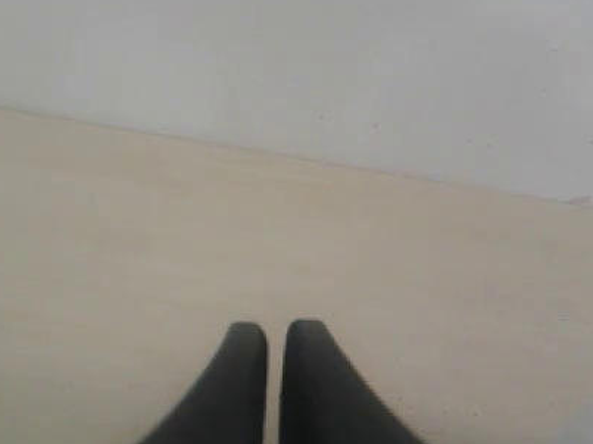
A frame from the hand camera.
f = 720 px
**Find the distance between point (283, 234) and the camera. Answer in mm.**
I'd estimate 561 mm.

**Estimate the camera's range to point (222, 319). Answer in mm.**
Somewhere near 453 mm.

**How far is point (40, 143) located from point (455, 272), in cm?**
It comes to 36.1 cm.

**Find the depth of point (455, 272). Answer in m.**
0.590 m or so.

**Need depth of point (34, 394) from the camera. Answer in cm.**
Roughly 37.1 cm.

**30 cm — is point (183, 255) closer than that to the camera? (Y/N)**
N

